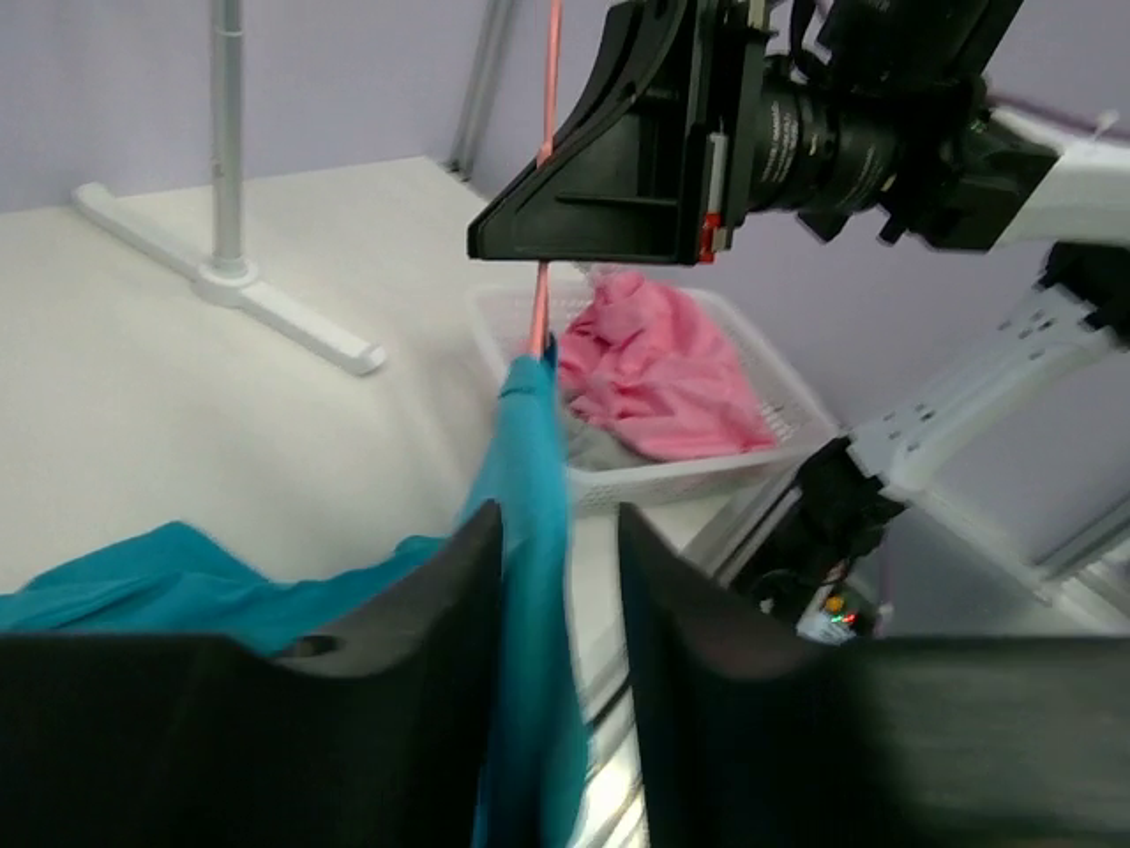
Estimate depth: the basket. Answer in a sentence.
Seen from the camera, the basket lies at a depth of 0.730 meters.
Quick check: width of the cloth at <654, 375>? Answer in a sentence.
The cloth at <654, 375> is approximately 0.222 meters in width.
